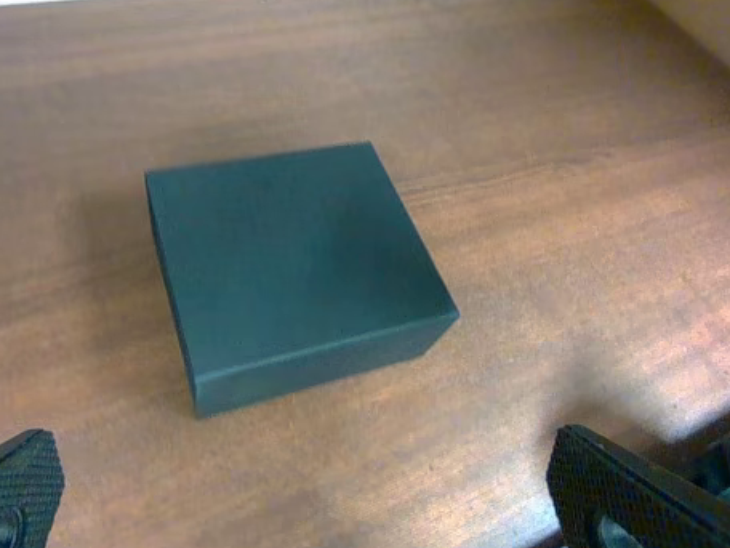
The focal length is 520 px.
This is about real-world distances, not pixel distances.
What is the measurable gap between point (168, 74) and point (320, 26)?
0.227m

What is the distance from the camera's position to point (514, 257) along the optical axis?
1.860 ft

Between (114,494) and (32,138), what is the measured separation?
35.2 centimetres

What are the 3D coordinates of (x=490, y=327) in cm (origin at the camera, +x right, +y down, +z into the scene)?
(11.8, 5.1, 51.2)

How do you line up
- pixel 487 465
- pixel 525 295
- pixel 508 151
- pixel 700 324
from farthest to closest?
pixel 508 151, pixel 700 324, pixel 525 295, pixel 487 465

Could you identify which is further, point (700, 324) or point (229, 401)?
point (700, 324)

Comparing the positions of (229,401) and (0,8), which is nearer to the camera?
(229,401)

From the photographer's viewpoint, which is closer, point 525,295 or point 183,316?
point 183,316

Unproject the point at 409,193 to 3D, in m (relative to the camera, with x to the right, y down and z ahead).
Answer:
(0.046, -0.088, 0.574)

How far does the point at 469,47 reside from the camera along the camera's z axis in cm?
75.2

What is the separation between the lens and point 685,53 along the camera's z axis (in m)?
0.900

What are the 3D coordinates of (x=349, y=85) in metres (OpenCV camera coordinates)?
(-0.020, -0.232, 0.642)

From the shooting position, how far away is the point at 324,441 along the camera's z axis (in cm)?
41.1

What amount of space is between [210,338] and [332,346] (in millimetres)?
83

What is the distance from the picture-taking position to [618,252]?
2.016ft

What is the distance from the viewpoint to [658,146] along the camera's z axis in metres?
0.744

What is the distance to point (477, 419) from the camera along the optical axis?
459 mm

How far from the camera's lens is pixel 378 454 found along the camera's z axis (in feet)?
1.372

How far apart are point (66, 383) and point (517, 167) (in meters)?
0.534

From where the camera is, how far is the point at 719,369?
0.565 metres

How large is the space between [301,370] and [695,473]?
13.99 inches

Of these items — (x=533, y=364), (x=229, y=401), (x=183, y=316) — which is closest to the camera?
(x=183, y=316)

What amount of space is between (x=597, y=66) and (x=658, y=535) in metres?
0.871
